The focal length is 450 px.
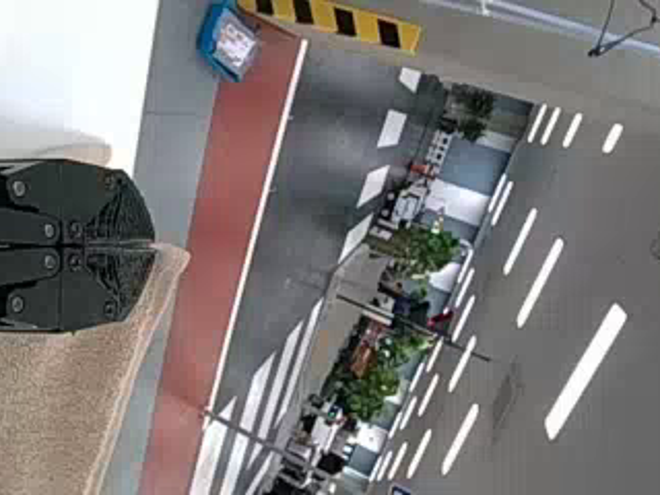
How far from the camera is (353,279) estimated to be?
8420 mm

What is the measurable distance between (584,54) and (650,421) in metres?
2.30

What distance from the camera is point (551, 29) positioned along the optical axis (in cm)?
153.0

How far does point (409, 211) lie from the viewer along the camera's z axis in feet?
30.90

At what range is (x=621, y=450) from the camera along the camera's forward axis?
9.536 feet

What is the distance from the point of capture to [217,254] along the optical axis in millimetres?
2747

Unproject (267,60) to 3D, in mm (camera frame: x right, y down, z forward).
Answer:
(-345, -1017, 2405)

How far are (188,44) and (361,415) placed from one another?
10.00 metres

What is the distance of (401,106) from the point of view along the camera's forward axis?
7.16 metres

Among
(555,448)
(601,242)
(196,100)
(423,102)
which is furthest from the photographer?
(423,102)

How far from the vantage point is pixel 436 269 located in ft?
30.82

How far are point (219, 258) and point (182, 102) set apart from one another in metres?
1.21

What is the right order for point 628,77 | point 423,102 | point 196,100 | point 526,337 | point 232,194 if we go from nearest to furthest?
point 628,77 → point 196,100 → point 232,194 → point 526,337 → point 423,102

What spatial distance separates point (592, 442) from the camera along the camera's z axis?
3.25m

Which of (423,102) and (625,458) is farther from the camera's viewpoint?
(423,102)

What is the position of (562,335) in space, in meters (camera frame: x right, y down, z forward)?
(2.324, 0.883, 4.614)

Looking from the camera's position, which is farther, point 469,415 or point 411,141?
point 411,141

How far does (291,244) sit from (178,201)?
2.16 metres

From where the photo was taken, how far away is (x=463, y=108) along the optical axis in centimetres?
1405.0

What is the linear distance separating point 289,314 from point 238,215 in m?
2.53

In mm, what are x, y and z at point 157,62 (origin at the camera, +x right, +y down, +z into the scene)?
(-625, -669, 1574)

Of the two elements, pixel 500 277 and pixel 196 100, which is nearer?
pixel 196 100

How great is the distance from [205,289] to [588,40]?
2.28m
